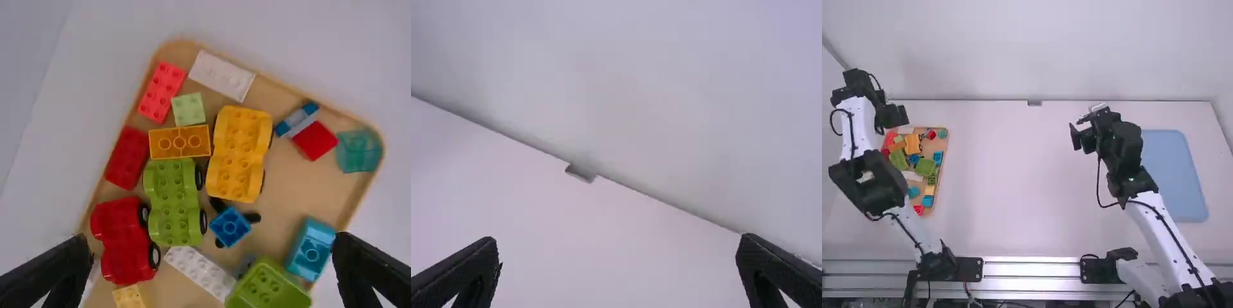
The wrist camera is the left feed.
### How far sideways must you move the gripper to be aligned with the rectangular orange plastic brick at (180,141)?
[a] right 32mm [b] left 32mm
[b]

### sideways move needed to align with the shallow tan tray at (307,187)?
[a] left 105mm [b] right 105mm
[b]

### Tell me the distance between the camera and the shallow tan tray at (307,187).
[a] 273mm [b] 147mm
[a]

